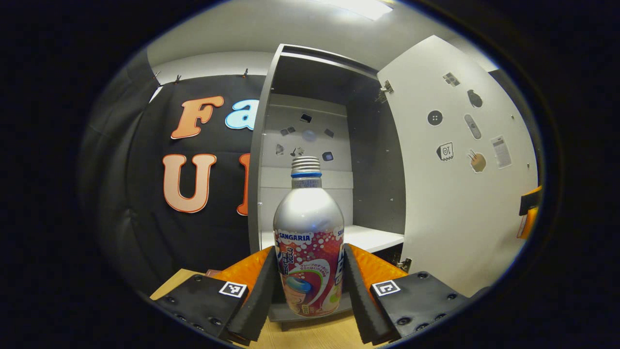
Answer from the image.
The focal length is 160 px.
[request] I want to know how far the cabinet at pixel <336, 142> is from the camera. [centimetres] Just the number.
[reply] 61.2
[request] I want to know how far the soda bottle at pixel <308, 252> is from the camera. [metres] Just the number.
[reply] 0.093
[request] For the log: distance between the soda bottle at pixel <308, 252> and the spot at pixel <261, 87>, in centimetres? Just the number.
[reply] 95.5
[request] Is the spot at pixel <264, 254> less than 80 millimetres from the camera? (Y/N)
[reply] N
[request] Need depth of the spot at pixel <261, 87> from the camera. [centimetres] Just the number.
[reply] 73.7
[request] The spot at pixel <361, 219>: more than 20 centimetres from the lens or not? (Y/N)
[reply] Y
